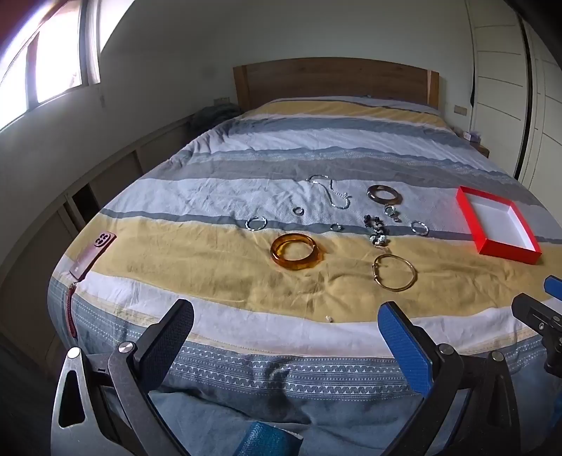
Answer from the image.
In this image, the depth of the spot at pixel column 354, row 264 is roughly 30.9 centimeters.
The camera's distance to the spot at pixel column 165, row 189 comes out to 55.0 centimeters.
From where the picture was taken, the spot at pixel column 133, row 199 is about 52.4 centimeters away.
